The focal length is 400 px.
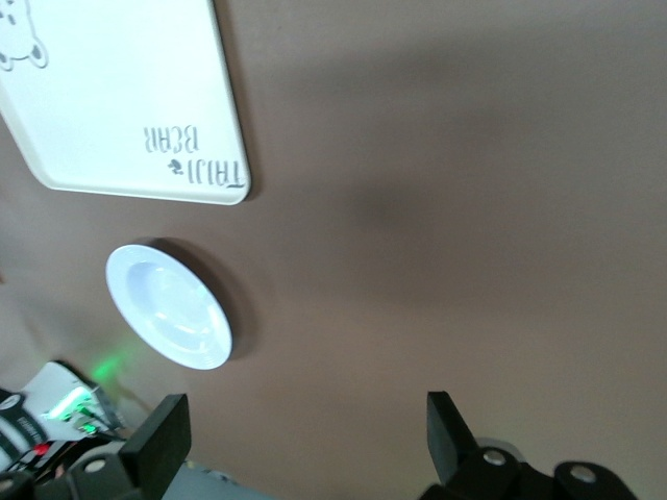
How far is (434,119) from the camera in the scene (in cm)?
32.5

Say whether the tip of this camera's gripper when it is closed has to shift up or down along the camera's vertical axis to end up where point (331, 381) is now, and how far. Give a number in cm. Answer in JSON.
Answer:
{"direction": "down", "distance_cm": 12.0}

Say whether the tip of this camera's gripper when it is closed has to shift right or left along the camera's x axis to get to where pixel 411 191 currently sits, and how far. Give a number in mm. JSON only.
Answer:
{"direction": "right", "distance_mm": 79}

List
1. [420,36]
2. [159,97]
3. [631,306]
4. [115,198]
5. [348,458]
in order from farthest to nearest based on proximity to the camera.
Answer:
[348,458], [115,198], [159,97], [631,306], [420,36]

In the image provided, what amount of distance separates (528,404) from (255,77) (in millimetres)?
436

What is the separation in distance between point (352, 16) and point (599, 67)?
0.587 ft

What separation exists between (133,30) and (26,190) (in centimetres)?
39.3

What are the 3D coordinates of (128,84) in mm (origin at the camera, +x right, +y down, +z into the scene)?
(-225, -181, 434)

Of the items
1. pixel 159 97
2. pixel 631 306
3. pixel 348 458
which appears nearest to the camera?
pixel 631 306

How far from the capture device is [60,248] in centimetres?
68.1

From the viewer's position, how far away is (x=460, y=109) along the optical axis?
0.313 metres

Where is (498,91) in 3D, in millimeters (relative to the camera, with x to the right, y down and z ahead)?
(120, -118, 296)

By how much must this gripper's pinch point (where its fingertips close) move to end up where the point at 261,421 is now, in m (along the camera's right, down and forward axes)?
(-0.119, 0.234, 0.532)

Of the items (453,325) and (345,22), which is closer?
(345,22)

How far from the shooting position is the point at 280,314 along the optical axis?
528 millimetres

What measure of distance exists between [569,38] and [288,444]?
27.04 inches

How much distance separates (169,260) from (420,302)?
0.318m

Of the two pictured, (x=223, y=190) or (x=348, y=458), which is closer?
(x=223, y=190)

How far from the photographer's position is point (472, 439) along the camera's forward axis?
115 millimetres

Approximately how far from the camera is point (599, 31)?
255mm

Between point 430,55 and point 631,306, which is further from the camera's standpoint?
point 631,306

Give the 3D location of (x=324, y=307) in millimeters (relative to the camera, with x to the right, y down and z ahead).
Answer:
(-14, 68, 488)

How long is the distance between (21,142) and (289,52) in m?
0.445

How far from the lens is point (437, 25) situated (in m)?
0.291

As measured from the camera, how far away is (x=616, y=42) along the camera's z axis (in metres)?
0.255

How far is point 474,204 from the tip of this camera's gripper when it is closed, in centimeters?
24.6

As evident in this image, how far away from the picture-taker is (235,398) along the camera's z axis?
69.2cm
